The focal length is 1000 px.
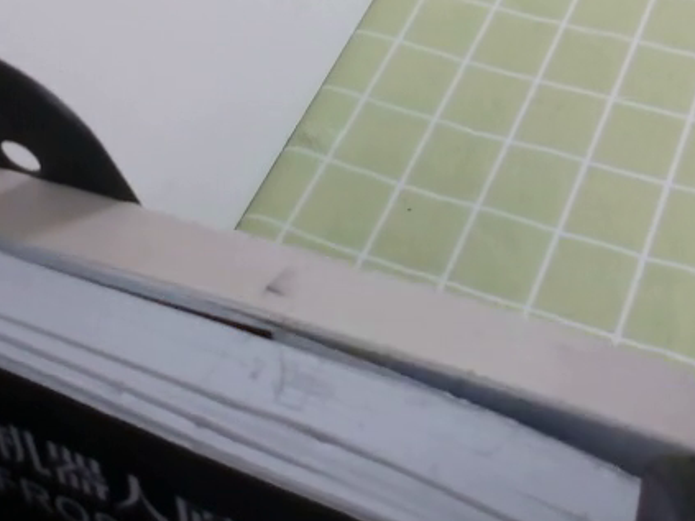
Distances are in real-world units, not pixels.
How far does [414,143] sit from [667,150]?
0.128 metres

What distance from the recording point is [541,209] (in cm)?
49.6

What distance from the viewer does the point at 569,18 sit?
0.582 meters

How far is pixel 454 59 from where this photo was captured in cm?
56.3

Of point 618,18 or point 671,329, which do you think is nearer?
point 671,329

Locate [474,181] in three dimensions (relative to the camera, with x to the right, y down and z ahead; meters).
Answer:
(0.064, -0.040, 0.508)

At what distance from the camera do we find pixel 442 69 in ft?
1.831

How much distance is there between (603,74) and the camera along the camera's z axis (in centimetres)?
55.4

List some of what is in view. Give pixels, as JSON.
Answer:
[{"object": "book", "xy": [291, 433]}]

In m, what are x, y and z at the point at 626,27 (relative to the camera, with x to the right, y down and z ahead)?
(0.158, -0.132, 0.577)

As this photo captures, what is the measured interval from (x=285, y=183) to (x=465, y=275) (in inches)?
4.20

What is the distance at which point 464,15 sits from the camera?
0.586m

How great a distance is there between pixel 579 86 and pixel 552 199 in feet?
0.274

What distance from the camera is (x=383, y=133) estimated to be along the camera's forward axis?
529mm

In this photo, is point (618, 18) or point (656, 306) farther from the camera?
point (618, 18)

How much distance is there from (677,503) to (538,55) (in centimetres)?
48.8

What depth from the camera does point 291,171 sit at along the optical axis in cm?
51.6
